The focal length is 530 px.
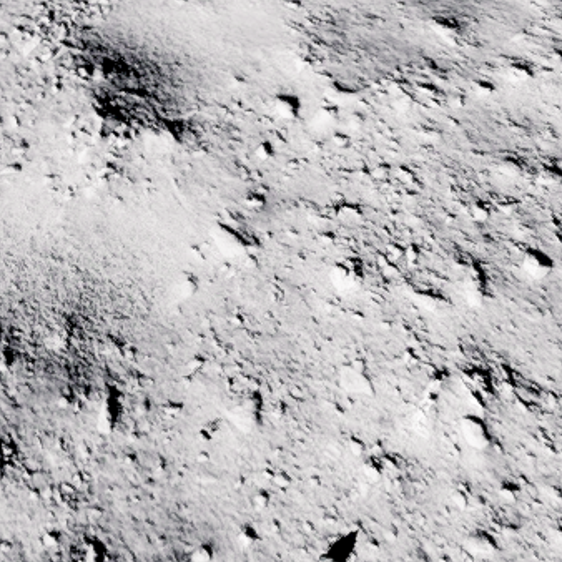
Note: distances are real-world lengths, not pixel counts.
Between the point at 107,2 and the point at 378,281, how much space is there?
1.61 metres

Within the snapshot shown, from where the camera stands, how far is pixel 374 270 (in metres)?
1.59

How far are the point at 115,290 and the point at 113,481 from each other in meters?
0.51

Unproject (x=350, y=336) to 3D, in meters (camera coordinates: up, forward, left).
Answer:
(-0.14, 1.53, -0.19)

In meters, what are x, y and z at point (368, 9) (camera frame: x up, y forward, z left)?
(1.07, 1.94, -0.34)

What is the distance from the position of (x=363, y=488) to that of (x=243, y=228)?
2.55 feet

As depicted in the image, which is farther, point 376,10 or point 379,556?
point 376,10

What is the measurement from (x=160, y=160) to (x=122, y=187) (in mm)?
155

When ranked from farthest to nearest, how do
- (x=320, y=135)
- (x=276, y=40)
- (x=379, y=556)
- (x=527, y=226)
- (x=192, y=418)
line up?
1. (x=276, y=40)
2. (x=320, y=135)
3. (x=527, y=226)
4. (x=192, y=418)
5. (x=379, y=556)

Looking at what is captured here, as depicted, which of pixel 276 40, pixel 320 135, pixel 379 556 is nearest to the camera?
pixel 379 556

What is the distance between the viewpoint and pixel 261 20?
6.42 ft

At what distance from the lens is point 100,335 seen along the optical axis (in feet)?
5.18

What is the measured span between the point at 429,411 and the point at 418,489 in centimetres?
18

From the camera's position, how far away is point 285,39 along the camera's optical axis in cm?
192

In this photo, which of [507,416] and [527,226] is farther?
[527,226]

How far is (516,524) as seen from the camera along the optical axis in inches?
53.7

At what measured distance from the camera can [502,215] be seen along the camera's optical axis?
5.31 feet

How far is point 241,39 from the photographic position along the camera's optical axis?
1931 mm

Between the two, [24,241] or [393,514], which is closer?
[393,514]

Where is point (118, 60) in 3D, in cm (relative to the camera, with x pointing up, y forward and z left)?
(85, 194, 63)

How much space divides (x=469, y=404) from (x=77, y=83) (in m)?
1.70

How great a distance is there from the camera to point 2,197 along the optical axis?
176 cm

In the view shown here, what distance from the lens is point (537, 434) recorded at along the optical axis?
4.66ft
